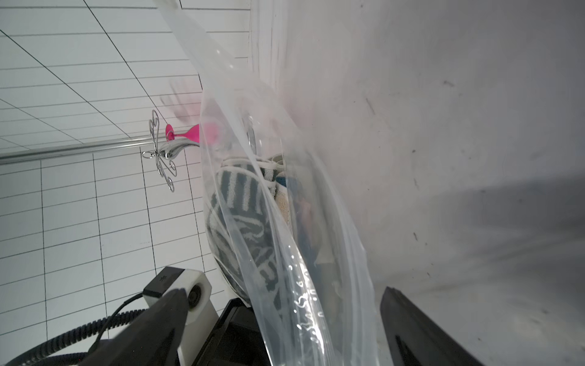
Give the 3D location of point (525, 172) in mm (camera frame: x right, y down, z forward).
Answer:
(90, -4, 77)

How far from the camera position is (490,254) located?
9.2 centimetres

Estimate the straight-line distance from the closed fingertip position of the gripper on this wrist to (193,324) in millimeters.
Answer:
150

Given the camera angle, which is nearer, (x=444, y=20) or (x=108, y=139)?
(x=444, y=20)

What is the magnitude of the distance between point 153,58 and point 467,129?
637mm

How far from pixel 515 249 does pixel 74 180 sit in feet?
3.734

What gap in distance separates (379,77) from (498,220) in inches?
3.88

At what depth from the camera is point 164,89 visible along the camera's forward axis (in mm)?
615

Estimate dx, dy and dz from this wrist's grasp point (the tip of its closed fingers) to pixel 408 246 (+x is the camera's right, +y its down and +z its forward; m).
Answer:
(0.083, -0.011, 0.042)

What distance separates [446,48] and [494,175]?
58 millimetres

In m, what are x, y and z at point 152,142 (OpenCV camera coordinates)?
(-0.556, -0.160, 0.857)

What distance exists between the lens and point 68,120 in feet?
2.121

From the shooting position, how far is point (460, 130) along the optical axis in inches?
3.74

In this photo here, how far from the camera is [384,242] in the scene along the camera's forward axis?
0.523ft

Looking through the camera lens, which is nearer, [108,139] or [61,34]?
[61,34]

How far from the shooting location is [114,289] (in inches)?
28.98

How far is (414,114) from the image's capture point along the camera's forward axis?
0.117 meters

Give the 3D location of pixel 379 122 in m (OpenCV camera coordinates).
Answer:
(0.066, -0.039, 0.143)

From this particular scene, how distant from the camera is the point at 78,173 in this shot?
0.788 metres

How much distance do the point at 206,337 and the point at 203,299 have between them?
0.049 metres

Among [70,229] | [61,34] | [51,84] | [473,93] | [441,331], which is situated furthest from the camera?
[70,229]

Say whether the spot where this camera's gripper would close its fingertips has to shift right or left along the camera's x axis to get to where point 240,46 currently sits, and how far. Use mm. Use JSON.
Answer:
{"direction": "left", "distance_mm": 115}

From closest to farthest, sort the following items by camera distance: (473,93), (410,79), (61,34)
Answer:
1. (473,93)
2. (410,79)
3. (61,34)

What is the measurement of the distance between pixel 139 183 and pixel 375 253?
933 mm

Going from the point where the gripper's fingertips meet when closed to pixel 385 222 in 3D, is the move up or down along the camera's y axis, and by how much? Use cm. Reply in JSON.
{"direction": "up", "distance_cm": 2.3}

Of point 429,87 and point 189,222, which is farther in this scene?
point 189,222

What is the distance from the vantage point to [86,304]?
0.710m
